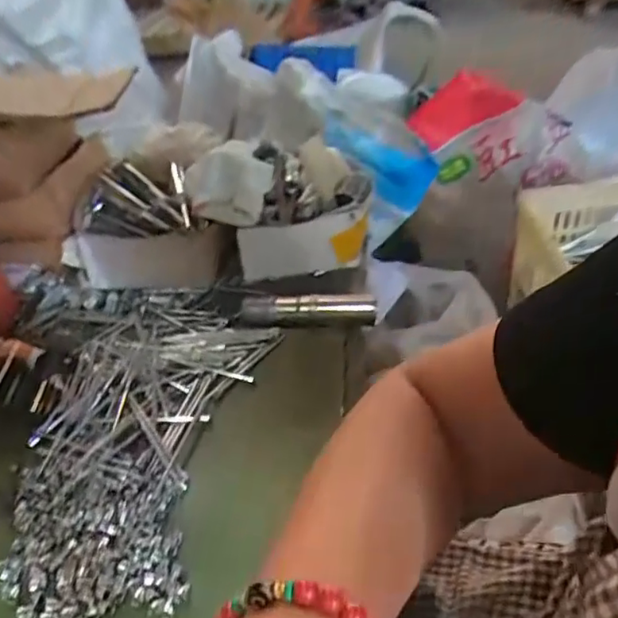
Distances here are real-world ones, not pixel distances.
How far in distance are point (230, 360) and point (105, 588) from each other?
0.648ft

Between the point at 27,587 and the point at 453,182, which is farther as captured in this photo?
the point at 453,182

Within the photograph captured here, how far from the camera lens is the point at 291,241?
570 millimetres

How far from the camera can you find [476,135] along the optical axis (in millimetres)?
1062

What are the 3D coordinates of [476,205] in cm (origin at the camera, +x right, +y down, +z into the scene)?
(32.3, -20.0, 113.1)

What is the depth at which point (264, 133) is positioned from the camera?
0.999 metres

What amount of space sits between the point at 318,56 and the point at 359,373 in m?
1.272

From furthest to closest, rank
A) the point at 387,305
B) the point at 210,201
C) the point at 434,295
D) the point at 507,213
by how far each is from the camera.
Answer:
the point at 507,213 → the point at 434,295 → the point at 387,305 → the point at 210,201

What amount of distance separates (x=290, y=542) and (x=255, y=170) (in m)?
0.350

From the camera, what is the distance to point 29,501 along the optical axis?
39.7cm

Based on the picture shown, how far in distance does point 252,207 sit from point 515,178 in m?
0.756

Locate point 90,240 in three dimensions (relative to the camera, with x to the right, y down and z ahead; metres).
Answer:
(-0.204, -0.064, 0.547)

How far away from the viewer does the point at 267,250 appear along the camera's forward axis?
0.574 metres

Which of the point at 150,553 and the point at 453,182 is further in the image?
the point at 453,182

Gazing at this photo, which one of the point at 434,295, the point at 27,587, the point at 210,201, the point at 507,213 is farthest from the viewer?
the point at 507,213

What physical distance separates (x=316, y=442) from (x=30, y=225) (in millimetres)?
360

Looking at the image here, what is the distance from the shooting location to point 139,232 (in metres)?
0.543

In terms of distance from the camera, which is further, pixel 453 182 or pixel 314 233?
pixel 453 182

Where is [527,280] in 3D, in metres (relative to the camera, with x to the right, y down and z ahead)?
(0.345, -0.046, 0.926)

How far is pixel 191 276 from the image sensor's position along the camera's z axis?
57.2 centimetres

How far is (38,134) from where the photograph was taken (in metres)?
0.514

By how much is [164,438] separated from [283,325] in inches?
5.80

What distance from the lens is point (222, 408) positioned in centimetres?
46.1
